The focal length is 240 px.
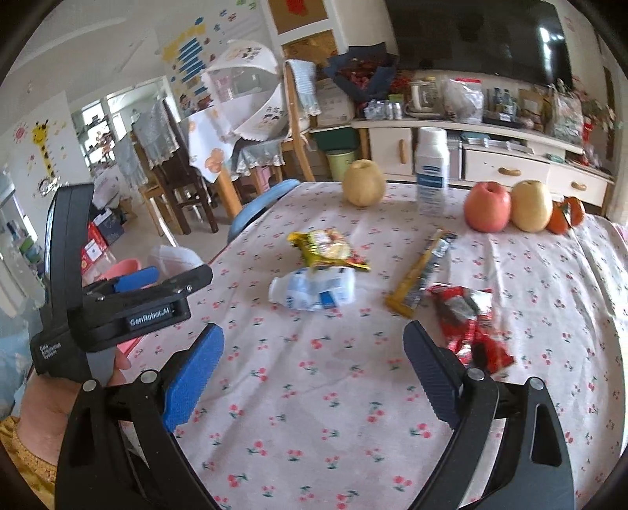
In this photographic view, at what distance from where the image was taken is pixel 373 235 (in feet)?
1.13

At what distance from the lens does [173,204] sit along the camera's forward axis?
1486 mm

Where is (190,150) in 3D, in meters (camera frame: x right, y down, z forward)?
(-0.687, -0.600, 1.102)

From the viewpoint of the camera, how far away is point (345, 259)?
286mm

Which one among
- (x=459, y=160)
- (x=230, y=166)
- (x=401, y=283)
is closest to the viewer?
(x=401, y=283)

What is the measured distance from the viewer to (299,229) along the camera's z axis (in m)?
0.40

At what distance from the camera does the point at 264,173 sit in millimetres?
1753

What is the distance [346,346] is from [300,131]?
1.40 metres

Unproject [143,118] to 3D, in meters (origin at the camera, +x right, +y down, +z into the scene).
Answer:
(-1.026, -0.840, 0.978)

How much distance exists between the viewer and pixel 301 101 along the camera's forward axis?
46.34 inches

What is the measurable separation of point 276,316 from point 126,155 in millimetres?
1811

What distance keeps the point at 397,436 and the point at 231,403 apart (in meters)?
0.15

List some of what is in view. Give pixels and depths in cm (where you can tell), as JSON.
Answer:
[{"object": "apple", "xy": [487, 208], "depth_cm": 26.3}, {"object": "small orange fruit", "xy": [565, 214]}]

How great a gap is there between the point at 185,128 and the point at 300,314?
1.34 meters

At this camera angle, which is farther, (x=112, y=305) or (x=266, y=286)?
(x=266, y=286)

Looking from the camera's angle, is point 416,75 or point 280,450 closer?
point 280,450

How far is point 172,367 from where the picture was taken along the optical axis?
0.239ft

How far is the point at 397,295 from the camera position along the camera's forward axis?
23.9 cm
